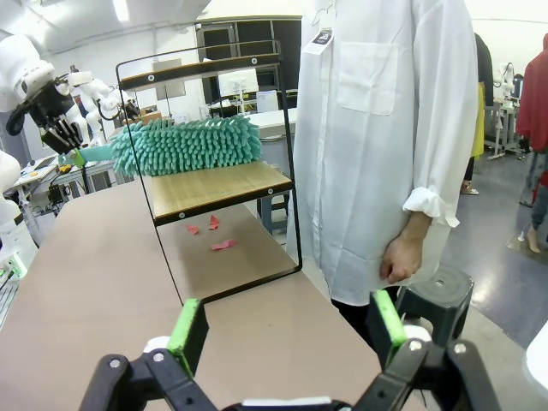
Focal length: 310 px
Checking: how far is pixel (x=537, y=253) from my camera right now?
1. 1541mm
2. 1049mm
1.
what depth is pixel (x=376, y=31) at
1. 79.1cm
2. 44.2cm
2.
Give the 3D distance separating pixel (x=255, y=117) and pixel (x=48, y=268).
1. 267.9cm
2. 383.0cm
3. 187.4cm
3.
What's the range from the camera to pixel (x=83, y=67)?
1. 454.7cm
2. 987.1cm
1.
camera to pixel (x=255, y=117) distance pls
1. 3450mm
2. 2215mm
2.
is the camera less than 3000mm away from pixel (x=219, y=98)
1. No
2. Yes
1.
